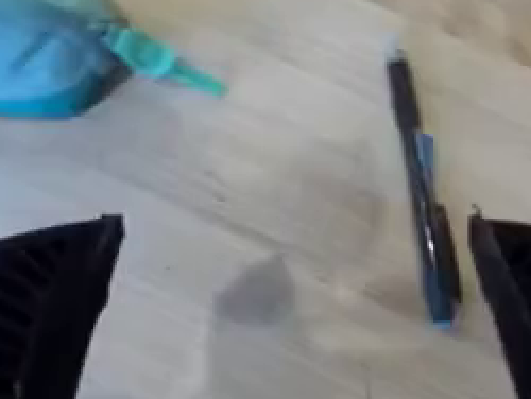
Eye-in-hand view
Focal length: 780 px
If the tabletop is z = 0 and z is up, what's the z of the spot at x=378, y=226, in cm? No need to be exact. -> 0
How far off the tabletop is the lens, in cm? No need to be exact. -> 38
